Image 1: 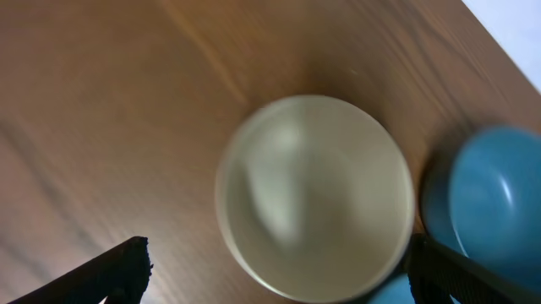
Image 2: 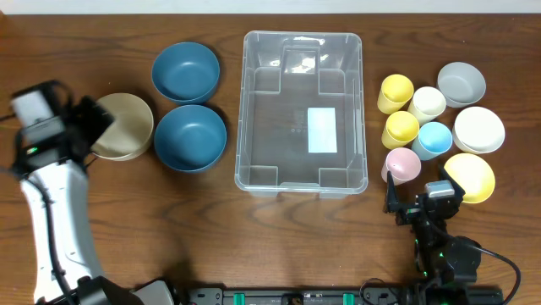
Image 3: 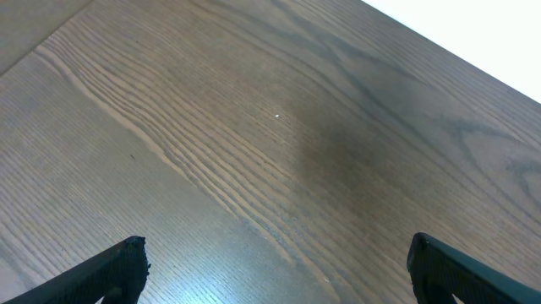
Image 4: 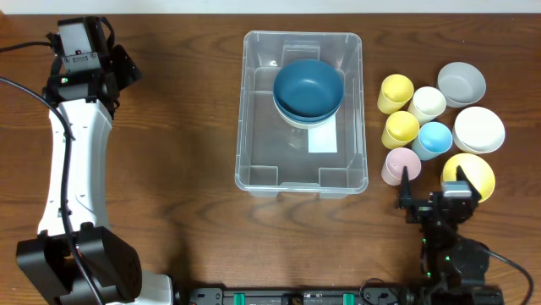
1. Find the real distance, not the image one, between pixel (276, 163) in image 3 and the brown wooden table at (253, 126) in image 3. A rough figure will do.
They're about 0.06 m apart.
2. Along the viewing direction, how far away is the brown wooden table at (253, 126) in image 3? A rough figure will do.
I'd estimate 0.34 m.
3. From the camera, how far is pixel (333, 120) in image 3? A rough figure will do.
0.35 m.
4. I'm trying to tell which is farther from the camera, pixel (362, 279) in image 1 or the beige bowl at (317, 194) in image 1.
the beige bowl at (317, 194) in image 1
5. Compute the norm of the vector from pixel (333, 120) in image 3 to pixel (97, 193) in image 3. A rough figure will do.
About 0.30 m apart.
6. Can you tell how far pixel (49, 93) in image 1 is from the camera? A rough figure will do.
Somewhere near 0.25 m.
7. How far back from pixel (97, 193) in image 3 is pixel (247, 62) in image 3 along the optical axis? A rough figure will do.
Just about 0.05 m.
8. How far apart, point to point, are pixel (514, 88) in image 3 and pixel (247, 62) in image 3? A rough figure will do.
Somewhere around 0.36 m.
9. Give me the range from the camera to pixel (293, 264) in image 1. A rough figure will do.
Somewhere near 0.27 m.
